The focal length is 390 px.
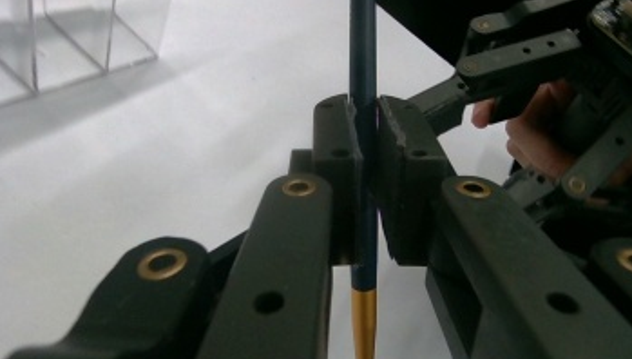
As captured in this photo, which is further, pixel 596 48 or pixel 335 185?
pixel 596 48

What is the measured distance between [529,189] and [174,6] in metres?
0.31

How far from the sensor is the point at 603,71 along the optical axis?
0.14 metres

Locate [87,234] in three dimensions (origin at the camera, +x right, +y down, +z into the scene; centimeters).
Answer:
(-10.7, 2.6, 19.2)

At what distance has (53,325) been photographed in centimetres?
16.6

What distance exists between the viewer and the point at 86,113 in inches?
9.03

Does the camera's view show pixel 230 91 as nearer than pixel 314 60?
Yes

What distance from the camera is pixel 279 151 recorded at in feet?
0.91

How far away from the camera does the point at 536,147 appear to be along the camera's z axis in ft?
0.64

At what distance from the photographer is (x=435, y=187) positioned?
0.08m

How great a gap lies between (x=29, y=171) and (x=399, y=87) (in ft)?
1.05

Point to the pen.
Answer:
(363, 31)

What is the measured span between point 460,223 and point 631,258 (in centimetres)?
2.5

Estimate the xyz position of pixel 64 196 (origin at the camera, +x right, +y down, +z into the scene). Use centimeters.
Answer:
(-12.1, 0.8, 19.7)

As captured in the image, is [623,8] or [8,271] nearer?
[623,8]

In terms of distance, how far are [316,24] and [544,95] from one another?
0.27 m

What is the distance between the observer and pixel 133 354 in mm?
43

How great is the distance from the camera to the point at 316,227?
64mm
